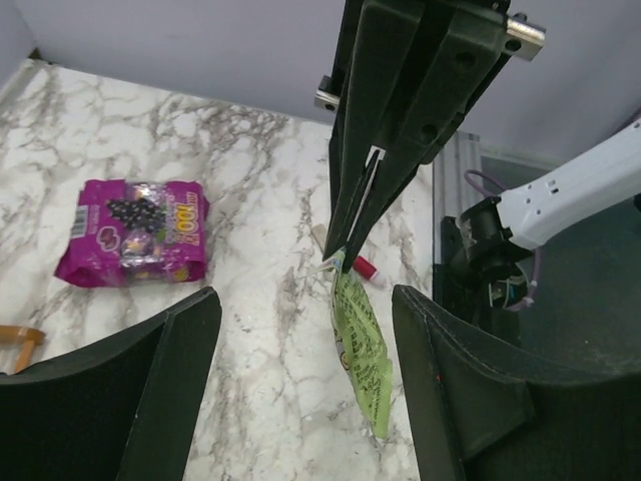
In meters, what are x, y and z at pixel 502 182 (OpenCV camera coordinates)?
(0.320, -0.113, 0.703)

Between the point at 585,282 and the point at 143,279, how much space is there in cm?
65.4

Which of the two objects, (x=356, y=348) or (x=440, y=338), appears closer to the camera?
(x=440, y=338)

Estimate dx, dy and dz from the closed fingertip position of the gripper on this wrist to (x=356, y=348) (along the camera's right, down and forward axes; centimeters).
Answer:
(2.1, 2.7, 2.7)

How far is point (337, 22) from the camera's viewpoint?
1.944 feet

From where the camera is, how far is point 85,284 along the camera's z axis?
0.485 metres

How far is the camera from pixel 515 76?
628 millimetres

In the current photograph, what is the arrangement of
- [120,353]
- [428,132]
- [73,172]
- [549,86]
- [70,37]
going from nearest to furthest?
[120,353] < [428,132] < [73,172] < [549,86] < [70,37]

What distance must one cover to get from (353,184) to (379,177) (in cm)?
1.3

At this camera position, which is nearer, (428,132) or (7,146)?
(428,132)

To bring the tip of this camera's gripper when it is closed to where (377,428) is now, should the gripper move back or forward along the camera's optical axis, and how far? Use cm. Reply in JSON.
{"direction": "forward", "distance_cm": 2.4}

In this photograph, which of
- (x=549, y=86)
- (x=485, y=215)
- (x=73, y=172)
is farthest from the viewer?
(x=549, y=86)

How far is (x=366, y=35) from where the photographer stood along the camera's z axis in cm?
14.8

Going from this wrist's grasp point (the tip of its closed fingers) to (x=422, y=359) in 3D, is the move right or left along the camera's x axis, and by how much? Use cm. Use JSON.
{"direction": "right", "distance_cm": 3.4}

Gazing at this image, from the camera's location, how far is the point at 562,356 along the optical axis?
54.9 cm

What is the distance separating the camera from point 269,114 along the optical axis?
27.63 inches

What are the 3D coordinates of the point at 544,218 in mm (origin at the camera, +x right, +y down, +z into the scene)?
(236, -29, 419)

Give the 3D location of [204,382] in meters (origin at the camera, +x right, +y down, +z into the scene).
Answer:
(-0.040, 0.046, 0.130)

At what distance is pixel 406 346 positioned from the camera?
0.127m

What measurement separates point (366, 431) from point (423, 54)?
43.0 cm

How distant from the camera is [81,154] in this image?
0.598 m

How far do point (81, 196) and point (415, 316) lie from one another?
518mm

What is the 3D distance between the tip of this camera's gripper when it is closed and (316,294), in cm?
39.8

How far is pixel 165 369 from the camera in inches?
3.82

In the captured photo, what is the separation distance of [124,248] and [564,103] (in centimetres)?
71.2

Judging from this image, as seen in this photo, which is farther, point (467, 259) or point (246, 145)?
point (246, 145)

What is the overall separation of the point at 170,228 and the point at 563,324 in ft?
1.873
